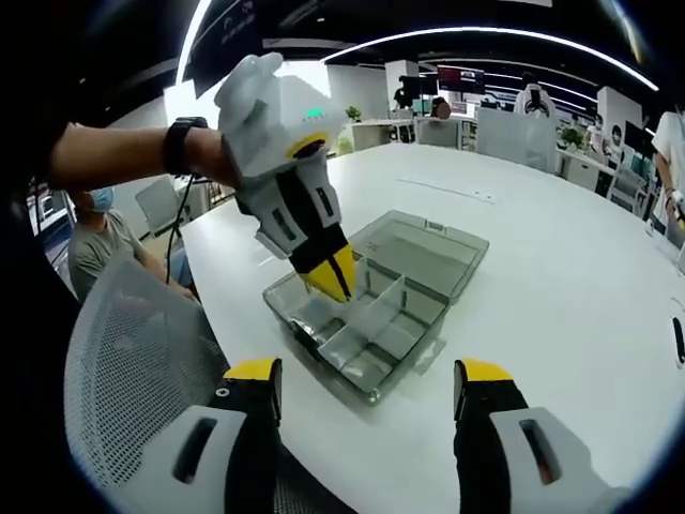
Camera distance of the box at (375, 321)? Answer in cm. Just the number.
21.3
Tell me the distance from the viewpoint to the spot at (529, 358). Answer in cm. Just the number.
16.9
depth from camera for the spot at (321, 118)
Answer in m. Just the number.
0.108
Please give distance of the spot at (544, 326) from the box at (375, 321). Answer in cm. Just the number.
20.7
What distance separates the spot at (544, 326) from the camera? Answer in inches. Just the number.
7.6
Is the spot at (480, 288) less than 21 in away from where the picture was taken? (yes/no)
Yes
